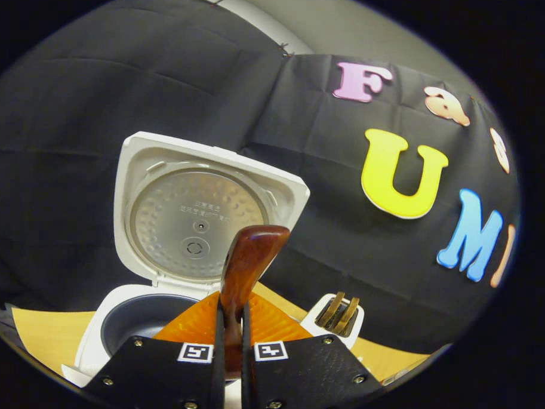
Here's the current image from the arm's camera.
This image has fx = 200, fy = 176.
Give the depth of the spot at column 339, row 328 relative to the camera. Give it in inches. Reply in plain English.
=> The spot at column 339, row 328 is at a depth of 10.7 in.
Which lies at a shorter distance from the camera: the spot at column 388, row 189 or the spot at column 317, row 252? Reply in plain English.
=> Checking the spot at column 388, row 189 against the spot at column 317, row 252, the one with less depth is the spot at column 388, row 189.
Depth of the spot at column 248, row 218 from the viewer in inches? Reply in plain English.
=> The range from the camera to the spot at column 248, row 218 is 10.1 in.
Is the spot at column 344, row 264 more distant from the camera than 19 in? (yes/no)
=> Yes.
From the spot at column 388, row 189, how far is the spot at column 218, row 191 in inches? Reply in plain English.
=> distance from the spot at column 388, row 189 to the spot at column 218, row 191 is roughly 24.5 in
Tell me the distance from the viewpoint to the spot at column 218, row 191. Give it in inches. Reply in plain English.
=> The distance between the camera and the spot at column 218, row 191 comes out to 9.0 in.
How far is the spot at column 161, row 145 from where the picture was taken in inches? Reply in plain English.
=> The spot at column 161, row 145 is at a depth of 6.8 in.
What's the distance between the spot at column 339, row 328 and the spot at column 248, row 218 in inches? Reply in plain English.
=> The spot at column 339, row 328 and the spot at column 248, row 218 are 11.4 in apart.
